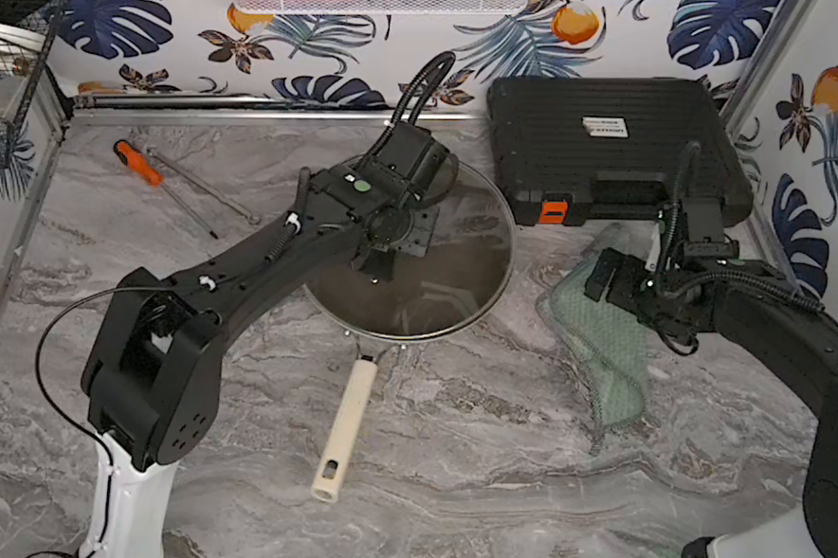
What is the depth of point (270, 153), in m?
1.168
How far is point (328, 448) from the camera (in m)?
0.770
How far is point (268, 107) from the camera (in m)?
1.310
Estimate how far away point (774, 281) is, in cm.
64.4
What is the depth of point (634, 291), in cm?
84.2
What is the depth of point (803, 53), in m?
1.103
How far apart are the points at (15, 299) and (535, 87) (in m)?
0.879
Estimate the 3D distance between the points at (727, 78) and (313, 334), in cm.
83.9
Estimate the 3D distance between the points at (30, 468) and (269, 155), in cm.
55.9
